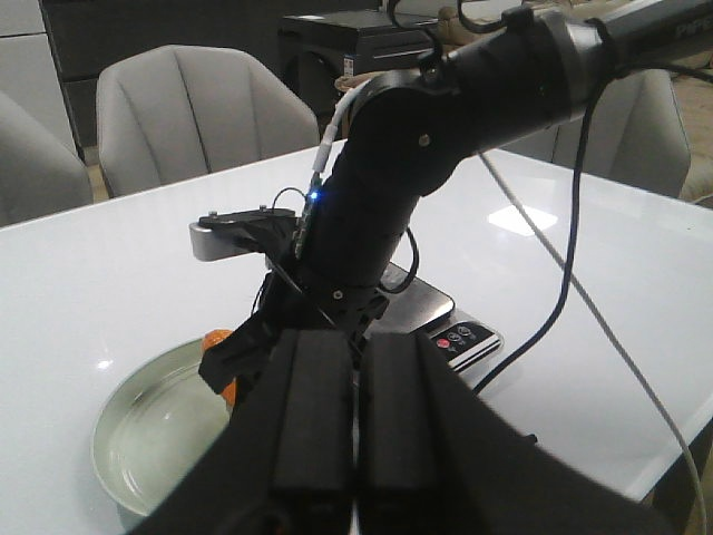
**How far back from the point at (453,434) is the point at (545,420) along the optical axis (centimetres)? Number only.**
37.4

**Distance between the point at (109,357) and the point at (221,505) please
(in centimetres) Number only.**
51.9

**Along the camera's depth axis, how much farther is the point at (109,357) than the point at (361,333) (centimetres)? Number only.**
14.6

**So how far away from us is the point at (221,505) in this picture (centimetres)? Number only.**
6.6

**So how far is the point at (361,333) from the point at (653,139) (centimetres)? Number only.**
95.9

